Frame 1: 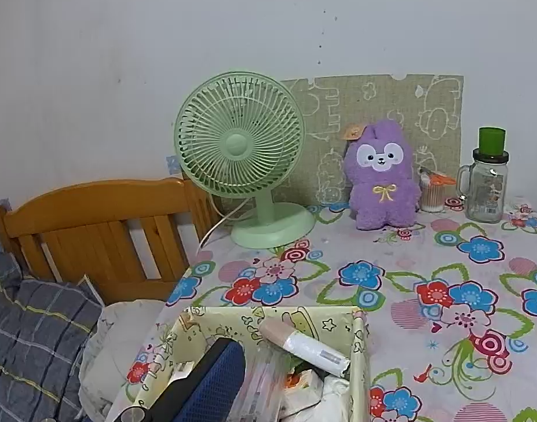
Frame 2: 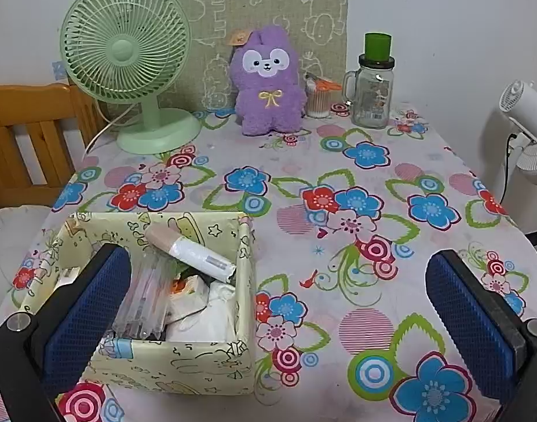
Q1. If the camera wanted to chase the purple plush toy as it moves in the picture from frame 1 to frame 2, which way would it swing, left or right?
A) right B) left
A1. B

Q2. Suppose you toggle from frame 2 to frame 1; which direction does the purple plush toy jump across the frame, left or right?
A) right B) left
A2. A

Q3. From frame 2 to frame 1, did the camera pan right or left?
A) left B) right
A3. A

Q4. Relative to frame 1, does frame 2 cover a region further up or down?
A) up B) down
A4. B

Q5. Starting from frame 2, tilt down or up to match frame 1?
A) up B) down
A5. A

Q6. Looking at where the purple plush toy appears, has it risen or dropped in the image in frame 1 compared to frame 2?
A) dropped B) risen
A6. A

